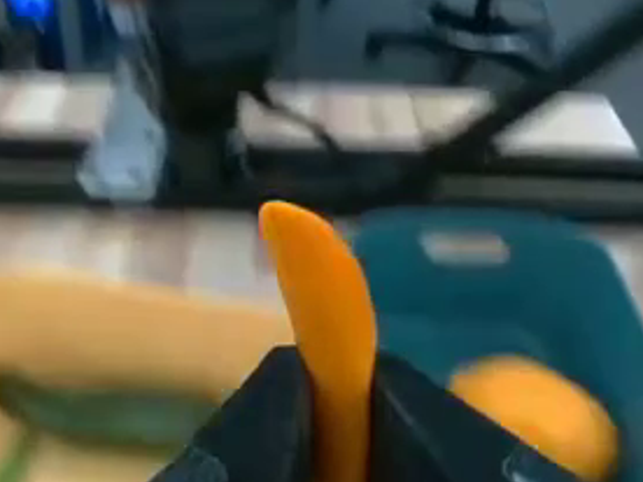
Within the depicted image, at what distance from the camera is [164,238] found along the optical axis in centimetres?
51.8

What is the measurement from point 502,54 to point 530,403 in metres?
2.31

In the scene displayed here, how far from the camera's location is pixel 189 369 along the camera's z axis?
0.39m

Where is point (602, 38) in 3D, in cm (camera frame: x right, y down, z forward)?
(17.4, -12.6, 48.7)

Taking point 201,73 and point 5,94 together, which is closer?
point 201,73

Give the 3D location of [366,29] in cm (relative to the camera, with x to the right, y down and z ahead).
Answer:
(14.6, -71.6, 258.4)

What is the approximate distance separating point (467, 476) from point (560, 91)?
0.47 meters

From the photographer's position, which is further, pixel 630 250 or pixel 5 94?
pixel 5 94

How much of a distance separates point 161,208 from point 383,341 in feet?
0.64

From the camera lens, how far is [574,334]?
0.43m

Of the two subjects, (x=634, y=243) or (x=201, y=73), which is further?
(x=634, y=243)

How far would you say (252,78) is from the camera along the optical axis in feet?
1.59

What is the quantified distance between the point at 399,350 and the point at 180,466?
39.0 cm

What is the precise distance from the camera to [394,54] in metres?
2.46

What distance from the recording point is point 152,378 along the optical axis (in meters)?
0.39

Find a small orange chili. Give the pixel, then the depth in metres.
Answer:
(320, 355), 0.101 metres

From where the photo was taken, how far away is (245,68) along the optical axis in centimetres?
47.6

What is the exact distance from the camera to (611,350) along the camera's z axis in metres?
0.40
